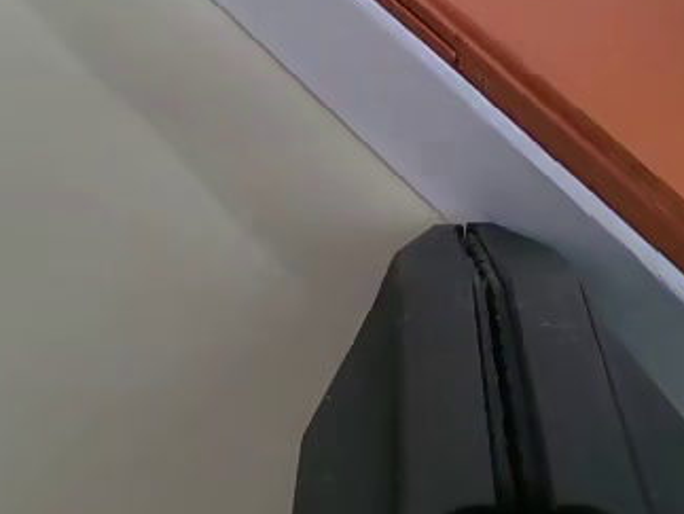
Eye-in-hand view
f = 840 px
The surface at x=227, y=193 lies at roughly 10.3 centimeters from the camera.
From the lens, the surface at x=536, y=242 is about 8.5 centimeters away.
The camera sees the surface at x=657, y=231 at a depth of 8.9 centimeters.
